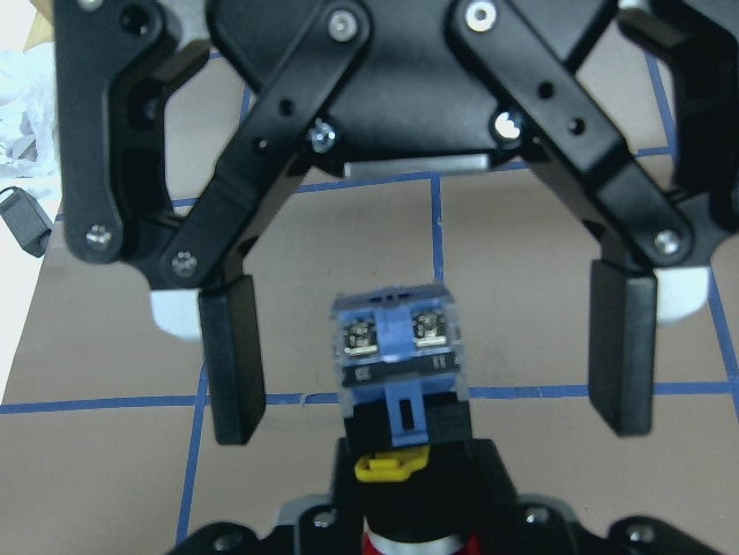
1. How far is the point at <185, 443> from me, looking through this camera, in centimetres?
I'd estimate 50.2 cm.
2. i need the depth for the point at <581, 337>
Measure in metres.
Depth: 0.468 m.
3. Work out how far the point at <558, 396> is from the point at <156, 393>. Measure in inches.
Best guess: 14.7 in.
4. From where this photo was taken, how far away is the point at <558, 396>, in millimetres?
Roughly 453 mm from the viewpoint.
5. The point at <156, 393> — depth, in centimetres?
About 52.6 cm from the camera.
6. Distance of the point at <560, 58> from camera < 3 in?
no
